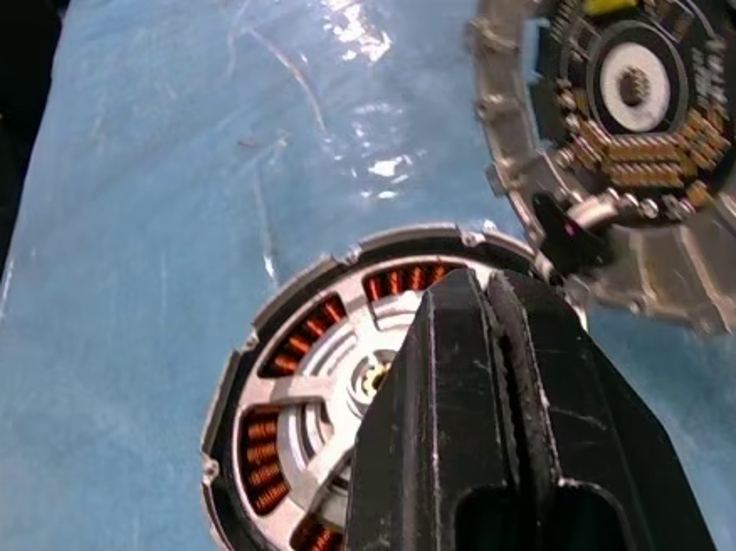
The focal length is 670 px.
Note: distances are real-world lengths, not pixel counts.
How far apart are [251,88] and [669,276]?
0.248 metres

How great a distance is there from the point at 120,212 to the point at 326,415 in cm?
18.0

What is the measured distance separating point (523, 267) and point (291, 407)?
0.065 meters

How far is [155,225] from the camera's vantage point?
0.279 metres

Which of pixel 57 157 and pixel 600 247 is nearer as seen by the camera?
pixel 600 247

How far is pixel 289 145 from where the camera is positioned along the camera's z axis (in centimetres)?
27.9

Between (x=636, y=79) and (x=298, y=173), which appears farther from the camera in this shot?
(x=298, y=173)

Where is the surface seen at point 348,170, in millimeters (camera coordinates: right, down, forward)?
(-7, -40, 254)

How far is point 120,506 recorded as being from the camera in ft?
0.652

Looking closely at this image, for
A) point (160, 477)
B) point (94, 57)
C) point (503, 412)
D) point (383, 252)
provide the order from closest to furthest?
point (503, 412)
point (383, 252)
point (160, 477)
point (94, 57)

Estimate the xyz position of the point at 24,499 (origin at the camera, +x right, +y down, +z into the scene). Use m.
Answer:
(-0.106, 0.069, 0.215)

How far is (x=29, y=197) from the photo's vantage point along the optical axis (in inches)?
13.38

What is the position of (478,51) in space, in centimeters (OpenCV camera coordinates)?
(2.5, -5.1, 14.6)

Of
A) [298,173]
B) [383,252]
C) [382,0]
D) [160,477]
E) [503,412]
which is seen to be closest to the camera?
[503,412]

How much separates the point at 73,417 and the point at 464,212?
14.6cm

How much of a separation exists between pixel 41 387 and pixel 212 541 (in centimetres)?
10.3

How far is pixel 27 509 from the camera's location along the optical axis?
0.212m

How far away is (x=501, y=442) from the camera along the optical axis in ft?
0.208

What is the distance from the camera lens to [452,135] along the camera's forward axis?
0.803ft

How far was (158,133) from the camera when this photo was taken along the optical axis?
1.077 ft

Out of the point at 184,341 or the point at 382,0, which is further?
the point at 382,0

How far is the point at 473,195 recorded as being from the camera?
0.725ft
